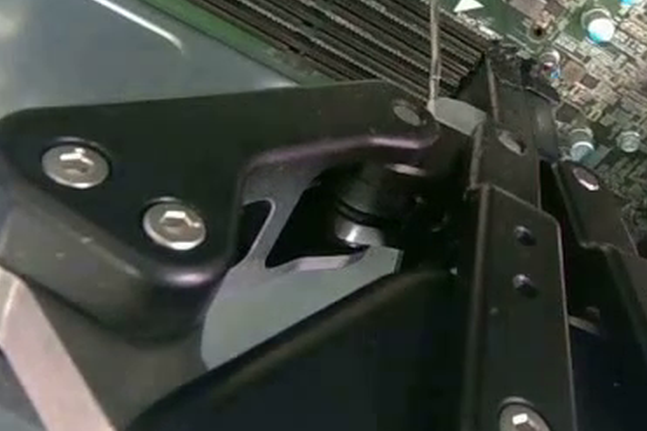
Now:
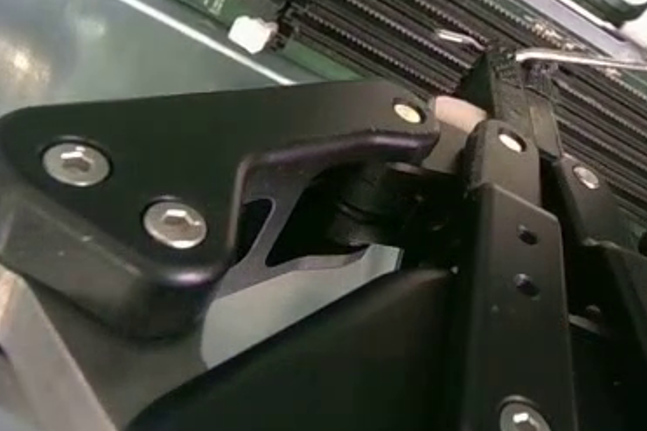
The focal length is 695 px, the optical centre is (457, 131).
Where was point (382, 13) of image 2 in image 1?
out of view
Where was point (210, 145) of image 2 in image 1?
on the gripper
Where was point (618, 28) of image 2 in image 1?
out of view
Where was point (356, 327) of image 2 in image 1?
on the gripper
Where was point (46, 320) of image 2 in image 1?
on the gripper
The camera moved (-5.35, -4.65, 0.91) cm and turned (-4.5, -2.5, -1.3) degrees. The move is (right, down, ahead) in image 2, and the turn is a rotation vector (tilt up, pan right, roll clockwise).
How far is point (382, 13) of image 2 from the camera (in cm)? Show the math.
Same point in image 1: out of view, so can't triangulate
Depth ≈ 18.4 cm
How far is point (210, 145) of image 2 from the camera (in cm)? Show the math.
Same point in image 1: it moves with the camera, so can't triangulate
Depth ≈ 8.2 cm
